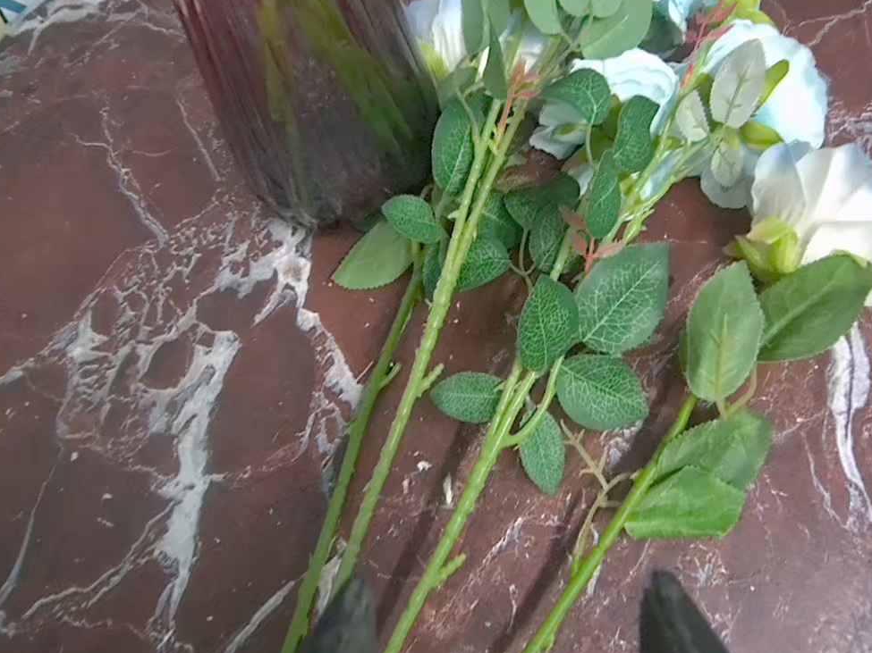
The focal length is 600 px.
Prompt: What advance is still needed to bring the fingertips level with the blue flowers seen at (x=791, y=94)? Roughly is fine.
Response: 21 cm.

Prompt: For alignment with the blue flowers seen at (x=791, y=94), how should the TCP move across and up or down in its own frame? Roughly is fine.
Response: 13 cm to the right; 3 cm up.

